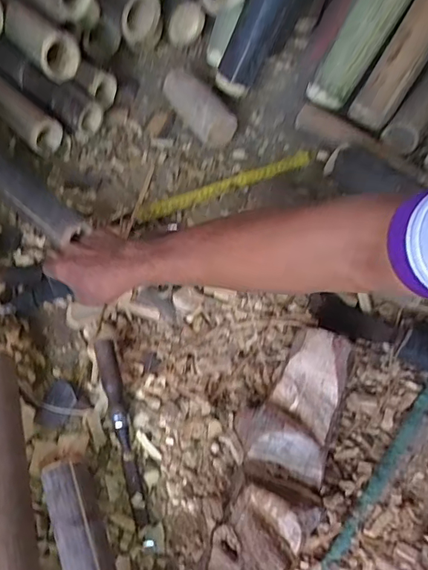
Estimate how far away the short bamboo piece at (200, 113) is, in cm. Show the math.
Edge pixels: (167, 73), (229, 142)
Actual size ≈ 15.5 cm
Size in the image = sqrt((229 - 167)^2 + (142 - 73)^2) = 93 px
Focal length ≈ 460 px
Distance = focal length * actual size / size in the image = 460 * 15.5 / 93 = 76.7 cm
